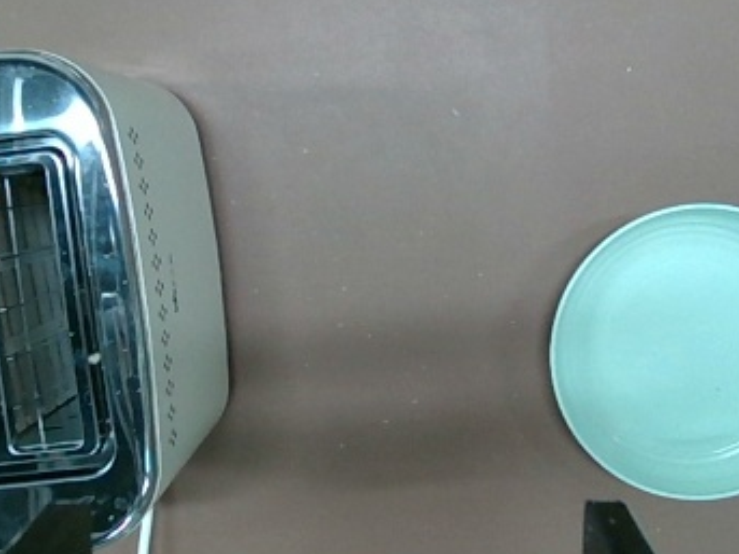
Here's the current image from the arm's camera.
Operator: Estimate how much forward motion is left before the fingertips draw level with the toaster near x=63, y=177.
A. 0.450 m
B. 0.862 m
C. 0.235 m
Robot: C
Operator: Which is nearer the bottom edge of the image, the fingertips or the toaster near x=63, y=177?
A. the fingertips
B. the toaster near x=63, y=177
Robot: A
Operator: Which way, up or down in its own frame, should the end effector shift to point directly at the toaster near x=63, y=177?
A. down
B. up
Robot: B
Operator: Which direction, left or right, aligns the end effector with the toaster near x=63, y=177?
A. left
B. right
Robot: A
